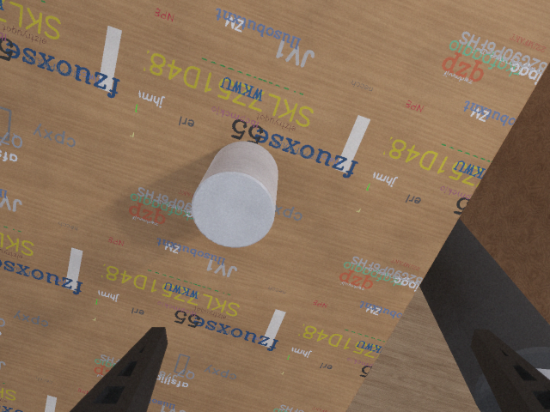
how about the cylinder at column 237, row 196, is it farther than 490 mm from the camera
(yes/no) no
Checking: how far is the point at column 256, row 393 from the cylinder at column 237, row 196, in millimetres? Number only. 234
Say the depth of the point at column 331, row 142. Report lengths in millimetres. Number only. 290
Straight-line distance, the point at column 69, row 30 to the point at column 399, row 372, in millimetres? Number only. 1504
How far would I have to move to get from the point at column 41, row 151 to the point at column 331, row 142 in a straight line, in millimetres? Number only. 206
